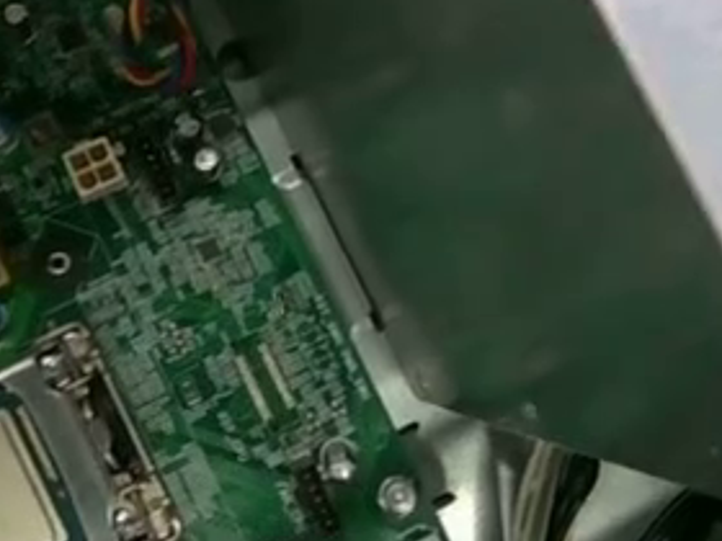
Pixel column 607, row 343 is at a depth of 4.8 inches.
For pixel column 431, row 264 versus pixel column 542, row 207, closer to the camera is pixel column 542, row 207.
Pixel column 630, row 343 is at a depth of 4.6 inches.
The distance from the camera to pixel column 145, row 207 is 8.6 inches.
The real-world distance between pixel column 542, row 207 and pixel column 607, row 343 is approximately 0.7 inches.
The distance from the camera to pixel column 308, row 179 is 9.2 inches.
